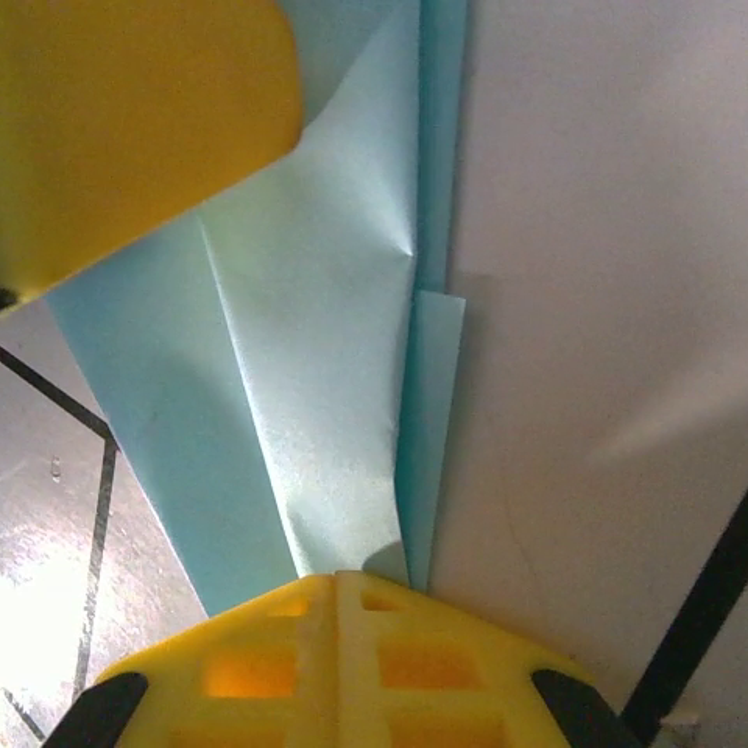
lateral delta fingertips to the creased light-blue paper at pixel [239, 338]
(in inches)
0.6 inches to the left
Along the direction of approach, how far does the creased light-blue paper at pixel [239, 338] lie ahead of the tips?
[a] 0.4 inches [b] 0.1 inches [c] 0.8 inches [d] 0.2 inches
[c]
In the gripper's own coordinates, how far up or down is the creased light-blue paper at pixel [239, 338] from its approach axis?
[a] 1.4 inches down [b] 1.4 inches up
[b]
